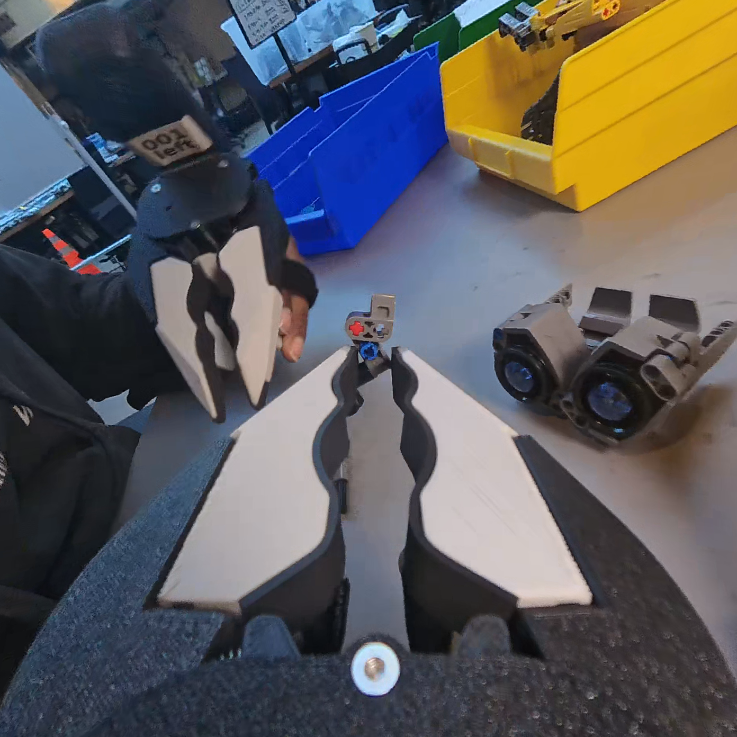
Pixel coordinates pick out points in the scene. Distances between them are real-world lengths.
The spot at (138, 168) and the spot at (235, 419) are 428 centimeters apart.
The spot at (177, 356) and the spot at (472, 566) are 20 centimeters apart.
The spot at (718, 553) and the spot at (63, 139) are 323 centimeters apart.
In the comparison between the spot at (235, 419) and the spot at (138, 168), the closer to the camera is the spot at (235, 419).
